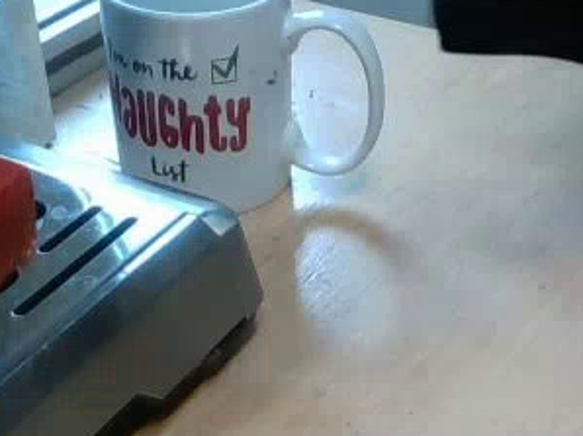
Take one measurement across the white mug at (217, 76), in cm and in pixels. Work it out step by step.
Actual size ≈ 11.6 cm
Edges: (112, 90), (378, 56)
Apparent size = √((378 − 112)² + (90 − 56)²) = 268 px
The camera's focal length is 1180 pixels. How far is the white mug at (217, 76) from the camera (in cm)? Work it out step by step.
Depth = focal length × actual size ÷ apparent size = 1180 × 11.6 ÷ 268 = 51.1 cm
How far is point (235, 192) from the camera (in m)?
0.53
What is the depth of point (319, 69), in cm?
65.6
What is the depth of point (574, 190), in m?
0.55
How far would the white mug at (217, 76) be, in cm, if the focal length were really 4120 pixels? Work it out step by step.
Depth = focal length × actual size ÷ apparent size = 4120 × 11.6 ÷ 268 = 178.3 cm
